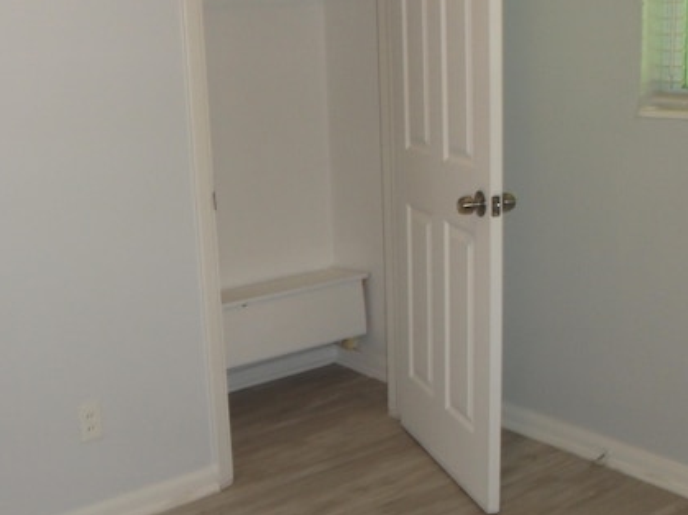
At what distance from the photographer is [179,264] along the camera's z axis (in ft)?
10.3

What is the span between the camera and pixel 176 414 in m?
3.22

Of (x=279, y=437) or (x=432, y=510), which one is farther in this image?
(x=279, y=437)

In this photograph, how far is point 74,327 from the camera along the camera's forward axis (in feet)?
9.77

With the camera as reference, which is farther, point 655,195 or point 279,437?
point 279,437

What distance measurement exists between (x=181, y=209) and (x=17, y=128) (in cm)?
55

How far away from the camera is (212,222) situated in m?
3.18

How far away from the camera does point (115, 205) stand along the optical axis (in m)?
3.00

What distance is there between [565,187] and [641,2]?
616 millimetres

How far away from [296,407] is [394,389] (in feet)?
1.36

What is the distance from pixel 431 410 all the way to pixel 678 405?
0.77 metres

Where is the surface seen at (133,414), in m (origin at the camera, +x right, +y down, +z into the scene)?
(-0.64, 0.48, 3.13)

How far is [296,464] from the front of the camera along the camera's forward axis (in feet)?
11.4

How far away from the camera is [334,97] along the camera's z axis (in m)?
4.19

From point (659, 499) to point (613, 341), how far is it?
19.6 inches

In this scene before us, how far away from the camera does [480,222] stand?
290cm

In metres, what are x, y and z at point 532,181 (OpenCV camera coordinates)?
(0.62, -0.25, 3.46)

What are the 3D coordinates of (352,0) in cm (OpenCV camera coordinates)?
(3, -97, 399)

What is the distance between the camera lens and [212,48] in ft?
12.8

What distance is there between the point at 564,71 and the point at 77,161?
1.51m

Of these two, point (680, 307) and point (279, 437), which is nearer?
point (680, 307)
